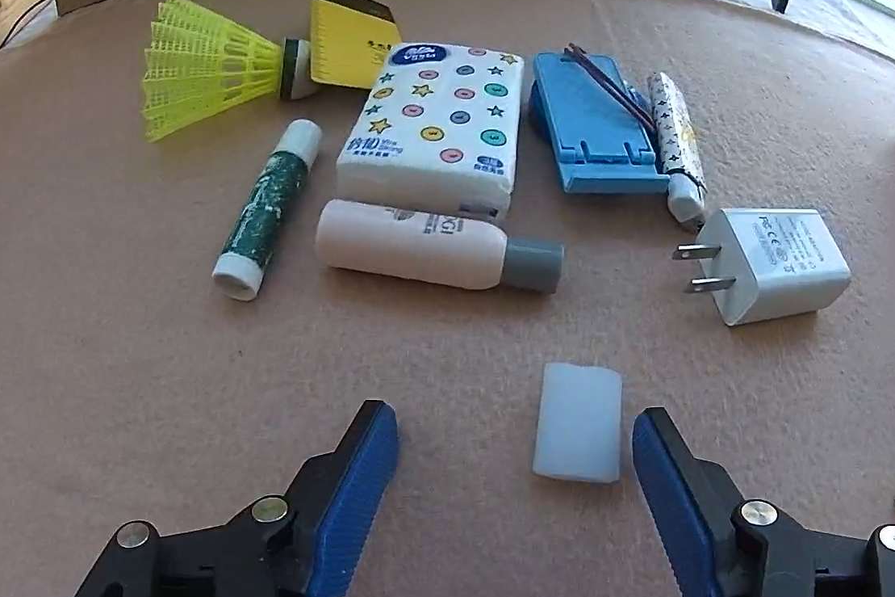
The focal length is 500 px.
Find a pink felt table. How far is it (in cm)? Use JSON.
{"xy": [108, 376], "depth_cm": 11.5}
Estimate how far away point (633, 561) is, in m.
0.109
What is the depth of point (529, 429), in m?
0.127
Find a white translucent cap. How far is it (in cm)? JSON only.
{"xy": [578, 422], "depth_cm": 12.1}
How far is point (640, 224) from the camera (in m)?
0.171
